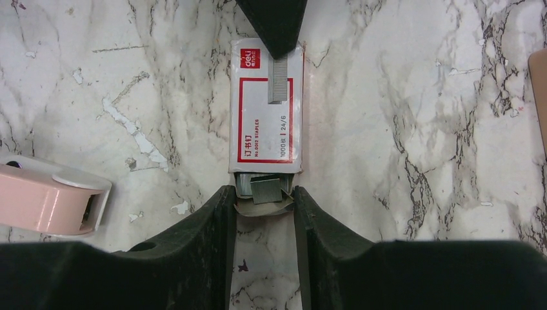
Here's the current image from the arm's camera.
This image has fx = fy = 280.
The distance separating the red label at <249, 53> from the fingertips is 7.2 cm.
Counting only the direction the gripper points, the silvery staple strip at <278, 64> is ahead of the jaw tips by 4.4 cm.
The along-axis distance from the fingertips to the white box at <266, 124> works out to 2.0 cm.
The arm's lateral step to align the jaws with the silvery staple strip at <278, 64> is 0.7 cm to the right.
Taken left-right from the claw, the white box is located 0.1 cm to the right.
